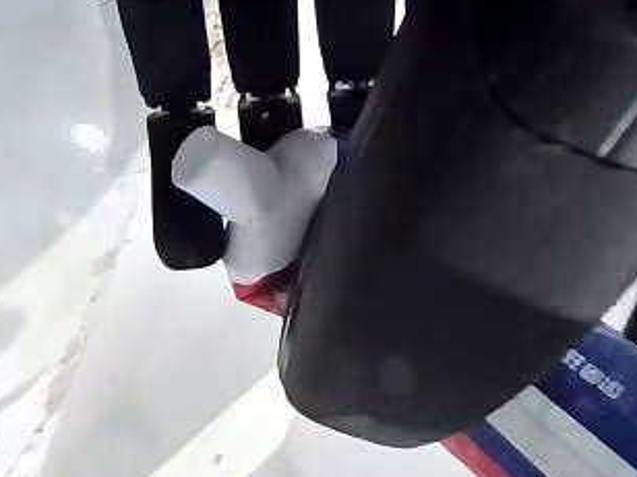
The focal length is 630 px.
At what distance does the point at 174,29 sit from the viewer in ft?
0.390

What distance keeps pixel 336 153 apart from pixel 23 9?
9.6 centimetres

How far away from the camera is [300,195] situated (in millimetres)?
118

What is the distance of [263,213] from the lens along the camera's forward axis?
11.6 centimetres

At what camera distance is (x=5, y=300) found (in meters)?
0.222

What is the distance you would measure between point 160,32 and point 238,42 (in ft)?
0.052

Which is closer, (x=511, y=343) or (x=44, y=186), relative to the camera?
(x=511, y=343)

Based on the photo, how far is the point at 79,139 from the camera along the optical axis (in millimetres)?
202

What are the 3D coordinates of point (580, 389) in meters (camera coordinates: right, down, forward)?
(0.042, 0.024, 0.106)

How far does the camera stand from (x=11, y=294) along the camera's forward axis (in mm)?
222

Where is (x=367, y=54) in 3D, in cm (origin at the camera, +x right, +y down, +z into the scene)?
(1.0, -3.8, 12.8)

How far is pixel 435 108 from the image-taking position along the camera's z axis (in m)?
0.060

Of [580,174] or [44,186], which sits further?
[44,186]

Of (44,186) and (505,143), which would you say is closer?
(505,143)

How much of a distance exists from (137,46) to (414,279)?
0.080m

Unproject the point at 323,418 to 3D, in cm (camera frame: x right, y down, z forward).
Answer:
(0.1, 2.8, 10.3)

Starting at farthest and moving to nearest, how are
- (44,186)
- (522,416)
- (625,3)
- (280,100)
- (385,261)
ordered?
(44,186) > (280,100) > (522,416) > (385,261) > (625,3)

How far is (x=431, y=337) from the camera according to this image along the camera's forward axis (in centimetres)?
7.7

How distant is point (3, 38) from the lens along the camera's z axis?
0.521ft

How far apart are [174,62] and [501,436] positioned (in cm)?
9.0

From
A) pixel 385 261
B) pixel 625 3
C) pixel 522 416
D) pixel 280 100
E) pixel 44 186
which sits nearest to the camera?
pixel 625 3
